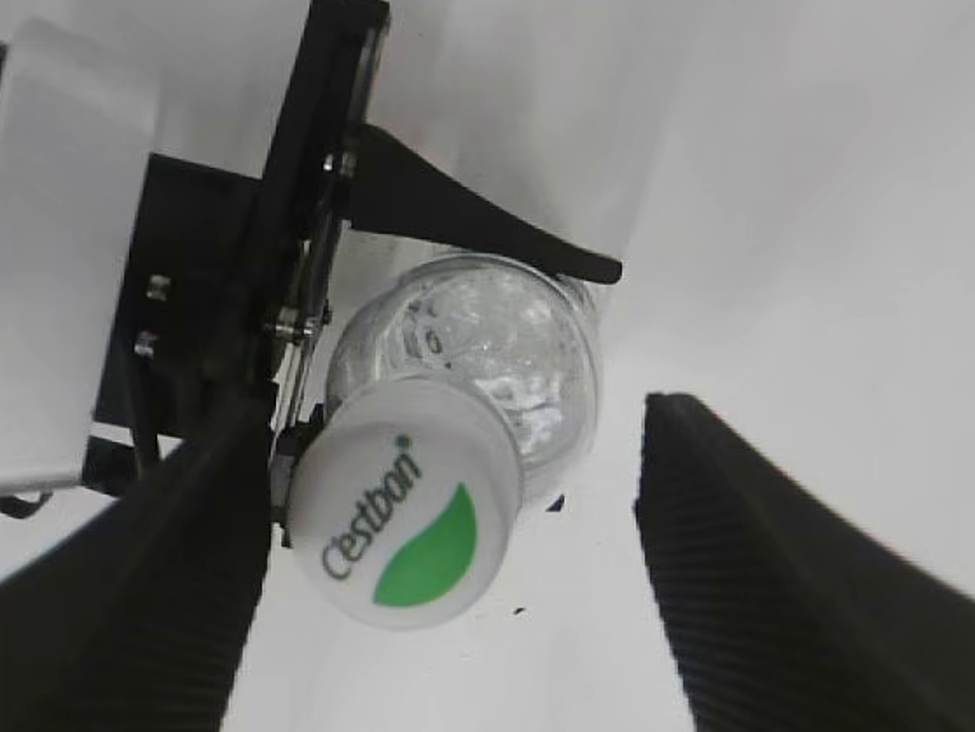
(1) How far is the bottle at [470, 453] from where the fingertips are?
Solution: About 1.4 cm.
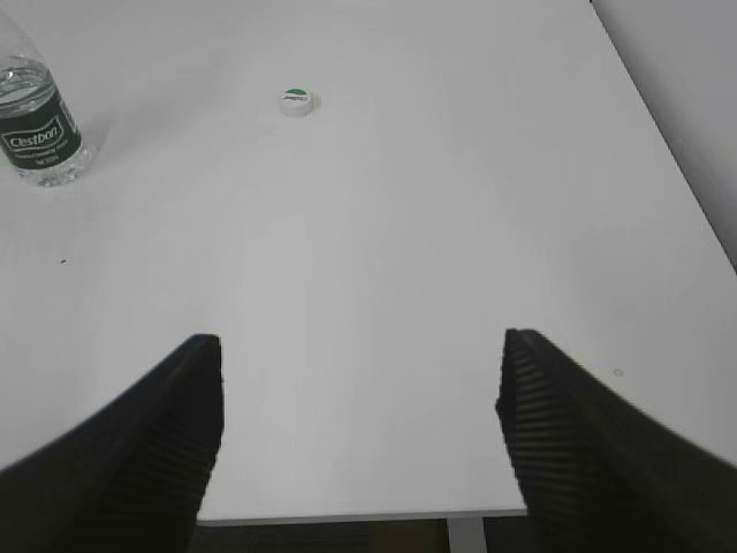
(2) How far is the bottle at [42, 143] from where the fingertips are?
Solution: About 42.6 cm.
